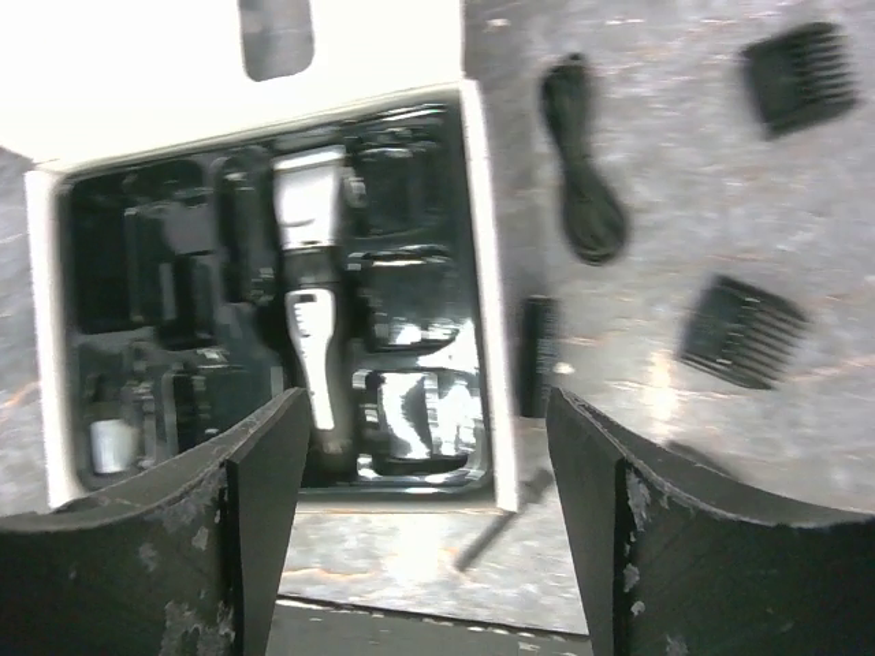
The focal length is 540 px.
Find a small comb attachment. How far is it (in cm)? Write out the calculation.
Pixel: (743, 334)
Opposite edges: (693, 312), (789, 354)
Span in the image = √((789 − 693)² + (354 − 312)²) = 105 px
True span ≈ 5.1 cm
Distance from the camera = focal length × true span ÷ span in the image = 540 × 5.1 ÷ 105 = 26.2 cm
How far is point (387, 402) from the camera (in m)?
0.276
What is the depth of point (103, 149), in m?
0.303
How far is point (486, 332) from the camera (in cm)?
25.3
